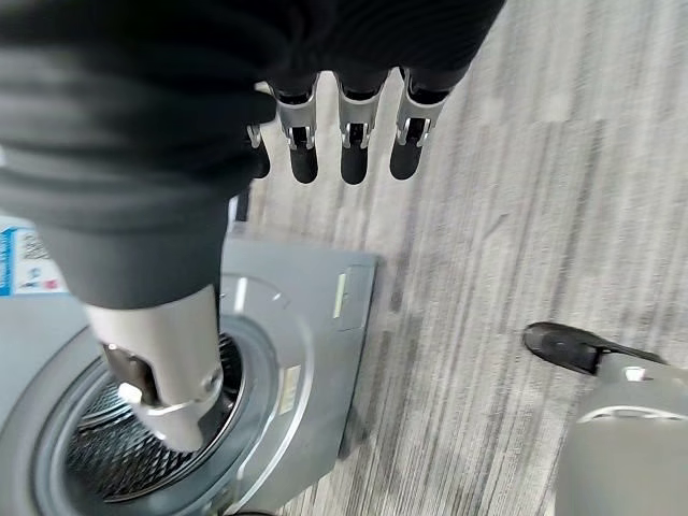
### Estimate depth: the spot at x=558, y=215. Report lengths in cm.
About 56.8 centimetres from the camera.

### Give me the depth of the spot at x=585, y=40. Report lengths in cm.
Roughly 55.5 centimetres from the viewpoint.

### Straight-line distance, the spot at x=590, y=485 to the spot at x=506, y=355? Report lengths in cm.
38.2 centimetres

